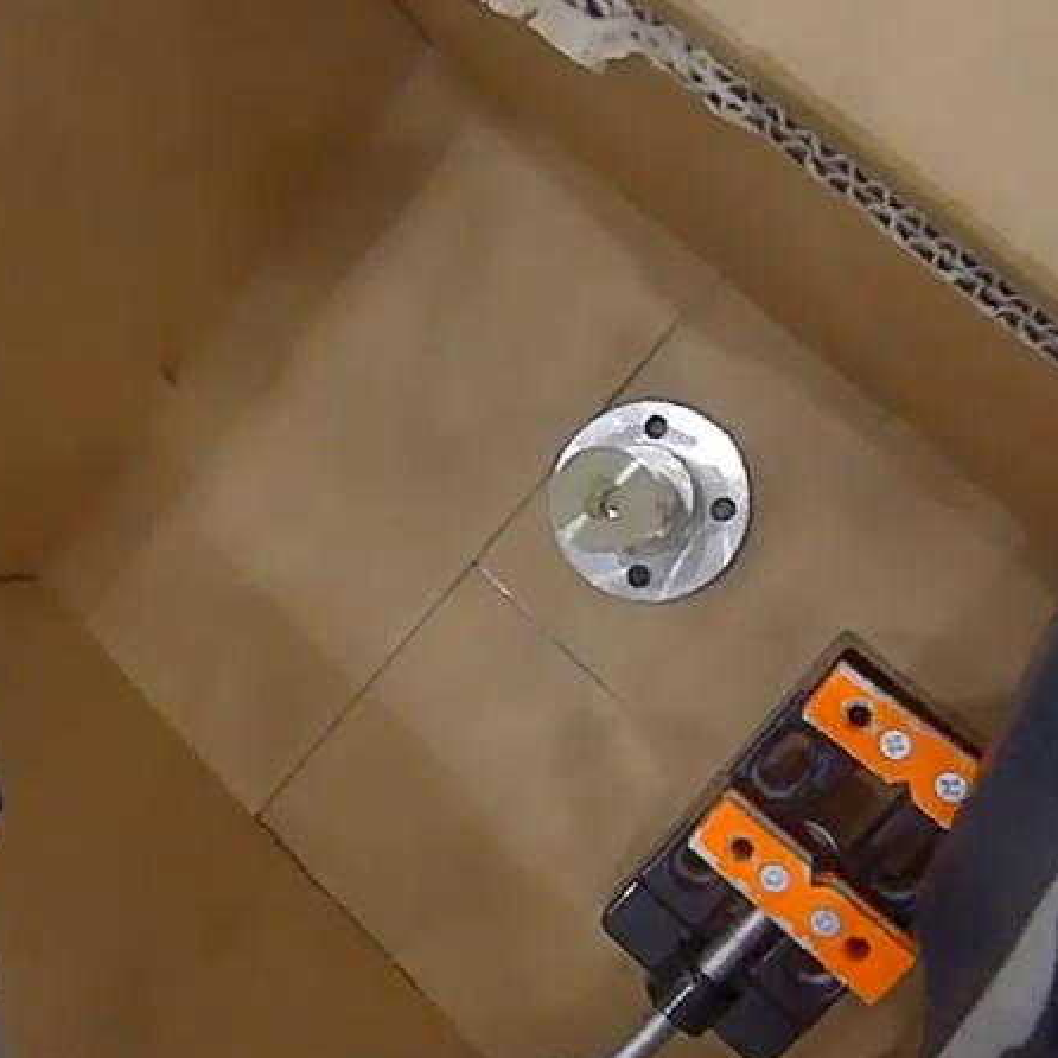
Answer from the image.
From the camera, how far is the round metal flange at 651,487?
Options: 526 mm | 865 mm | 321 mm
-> 321 mm
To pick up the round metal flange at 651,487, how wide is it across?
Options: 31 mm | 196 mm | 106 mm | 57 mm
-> 57 mm
